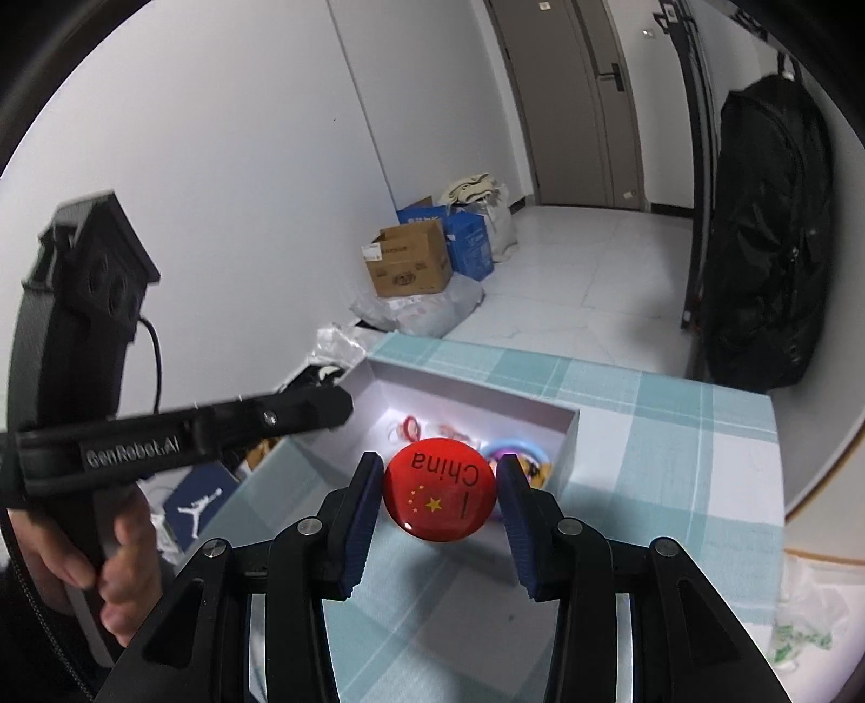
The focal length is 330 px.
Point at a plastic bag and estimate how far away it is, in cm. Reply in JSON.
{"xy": [419, 316], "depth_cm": 106.5}
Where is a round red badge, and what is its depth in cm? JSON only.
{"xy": [439, 486], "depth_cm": 11.1}
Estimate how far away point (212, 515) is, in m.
0.621
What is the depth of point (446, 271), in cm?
114.8
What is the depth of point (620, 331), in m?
0.947
